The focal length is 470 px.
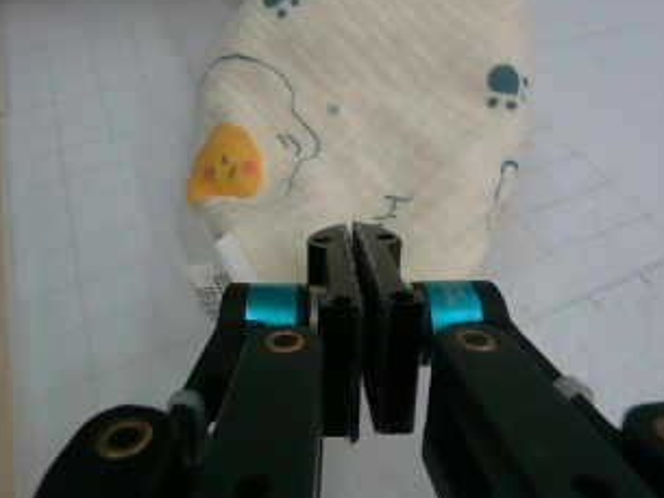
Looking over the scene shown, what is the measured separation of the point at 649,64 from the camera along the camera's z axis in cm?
25.9

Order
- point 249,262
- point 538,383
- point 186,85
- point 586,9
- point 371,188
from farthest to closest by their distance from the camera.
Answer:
point 586,9, point 186,85, point 371,188, point 249,262, point 538,383

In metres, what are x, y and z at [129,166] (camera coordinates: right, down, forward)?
(-0.091, -0.037, 0.206)

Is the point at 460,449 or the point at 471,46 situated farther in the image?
the point at 471,46

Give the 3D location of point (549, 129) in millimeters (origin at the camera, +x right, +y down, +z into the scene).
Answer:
(100, -56, 226)

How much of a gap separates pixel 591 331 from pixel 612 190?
72 millimetres

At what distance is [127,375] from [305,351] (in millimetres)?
106

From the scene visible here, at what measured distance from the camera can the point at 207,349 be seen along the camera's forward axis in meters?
0.077

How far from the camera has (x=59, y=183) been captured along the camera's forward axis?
19.9 cm

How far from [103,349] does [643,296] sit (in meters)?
0.188

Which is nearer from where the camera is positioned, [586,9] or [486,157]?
[486,157]

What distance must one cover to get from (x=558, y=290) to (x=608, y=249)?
0.030m

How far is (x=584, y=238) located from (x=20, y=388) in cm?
20.8

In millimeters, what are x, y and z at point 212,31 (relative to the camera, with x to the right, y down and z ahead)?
(-71, -128, 273)

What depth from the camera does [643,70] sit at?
25.5 centimetres

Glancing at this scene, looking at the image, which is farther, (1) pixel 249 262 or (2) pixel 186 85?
(2) pixel 186 85

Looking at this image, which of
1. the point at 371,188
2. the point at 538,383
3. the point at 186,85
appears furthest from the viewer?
the point at 186,85

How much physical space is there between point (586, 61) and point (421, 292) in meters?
0.236

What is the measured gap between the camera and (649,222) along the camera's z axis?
0.193m

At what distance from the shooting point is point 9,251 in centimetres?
17.7

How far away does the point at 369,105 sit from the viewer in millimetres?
168

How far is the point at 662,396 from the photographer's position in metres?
0.152

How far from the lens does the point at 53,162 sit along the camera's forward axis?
0.207 m
